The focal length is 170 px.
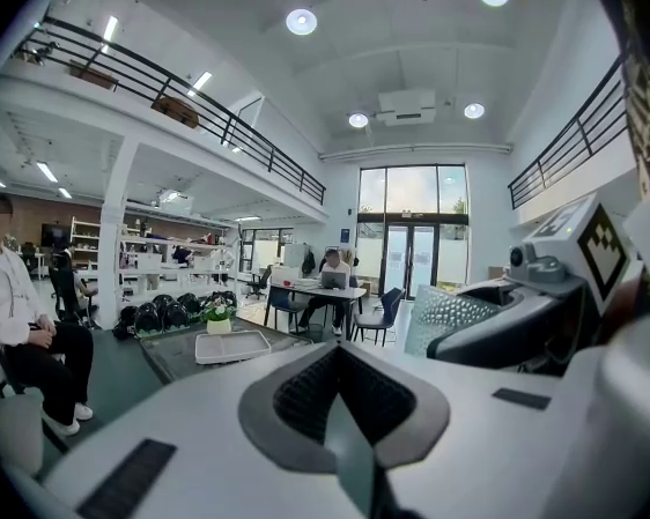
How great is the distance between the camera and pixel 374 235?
5402mm

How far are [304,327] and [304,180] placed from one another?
13.975 feet

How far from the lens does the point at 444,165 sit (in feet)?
14.615

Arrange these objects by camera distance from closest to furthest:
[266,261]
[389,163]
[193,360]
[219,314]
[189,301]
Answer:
1. [193,360]
2. [219,314]
3. [189,301]
4. [389,163]
5. [266,261]

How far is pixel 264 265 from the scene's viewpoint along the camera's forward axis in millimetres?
6988

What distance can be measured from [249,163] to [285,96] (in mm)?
2541

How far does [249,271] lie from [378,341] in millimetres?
6370

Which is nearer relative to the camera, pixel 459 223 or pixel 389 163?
pixel 459 223

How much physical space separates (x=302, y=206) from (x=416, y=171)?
3.864m

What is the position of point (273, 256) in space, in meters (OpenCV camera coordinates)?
(-2.041, -0.133, 6.826)

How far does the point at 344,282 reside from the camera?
2116 millimetres

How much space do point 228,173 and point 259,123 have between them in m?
1.882

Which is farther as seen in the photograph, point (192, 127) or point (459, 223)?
point (459, 223)

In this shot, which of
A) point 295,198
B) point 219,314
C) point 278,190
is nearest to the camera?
point 219,314

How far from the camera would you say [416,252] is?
4860 millimetres

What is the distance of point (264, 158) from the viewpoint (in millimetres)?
3563

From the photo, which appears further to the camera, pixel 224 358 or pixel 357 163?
pixel 357 163

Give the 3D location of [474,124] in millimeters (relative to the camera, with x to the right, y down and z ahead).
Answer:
(4299, -3972, 3266)

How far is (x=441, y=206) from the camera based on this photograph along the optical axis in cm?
453.6

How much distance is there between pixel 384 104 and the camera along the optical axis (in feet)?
10.995

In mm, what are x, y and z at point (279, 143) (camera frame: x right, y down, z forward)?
(-1229, -3019, 4033)

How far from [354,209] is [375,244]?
1.323 metres

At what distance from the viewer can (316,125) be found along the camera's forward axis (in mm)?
4833
